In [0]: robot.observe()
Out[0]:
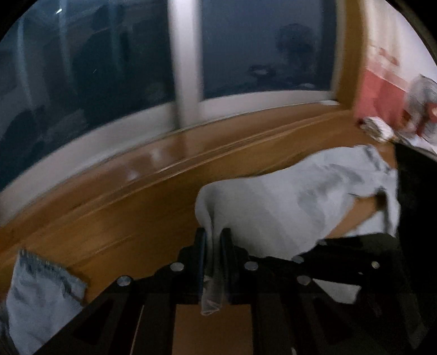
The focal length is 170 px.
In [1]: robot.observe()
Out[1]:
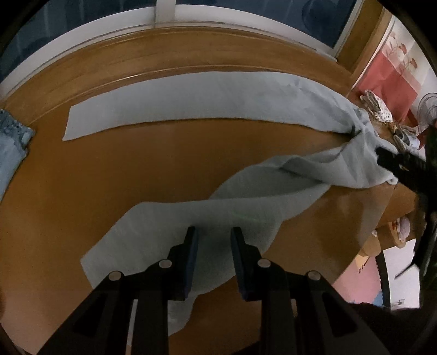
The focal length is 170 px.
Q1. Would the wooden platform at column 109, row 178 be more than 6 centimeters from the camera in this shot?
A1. Yes

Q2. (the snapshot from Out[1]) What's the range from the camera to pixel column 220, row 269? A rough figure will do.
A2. 12 centimeters

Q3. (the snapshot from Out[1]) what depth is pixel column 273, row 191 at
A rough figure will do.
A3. 16 centimeters

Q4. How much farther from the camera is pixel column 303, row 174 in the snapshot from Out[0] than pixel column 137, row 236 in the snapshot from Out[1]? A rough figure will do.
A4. 14 centimeters

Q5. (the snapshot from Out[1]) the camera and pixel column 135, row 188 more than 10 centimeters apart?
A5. Yes

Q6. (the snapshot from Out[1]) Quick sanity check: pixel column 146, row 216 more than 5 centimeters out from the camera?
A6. Yes

